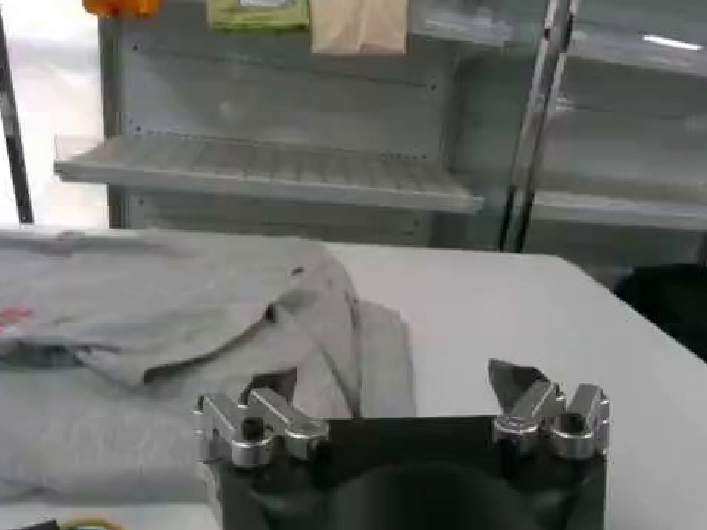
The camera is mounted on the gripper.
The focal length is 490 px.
the spot at pixel (476, 144) to the shirt at (130, 310) dist (inches) = 41
camera range to the spot at pixel (34, 364) (inches) = 12
foreground pick, the shirt at (130, 310) vs the spot at pixel (632, 476) = spot at pixel (632, 476)
closest between the spot at pixel (352, 102) and the spot at pixel (487, 190) = spot at pixel (487, 190)
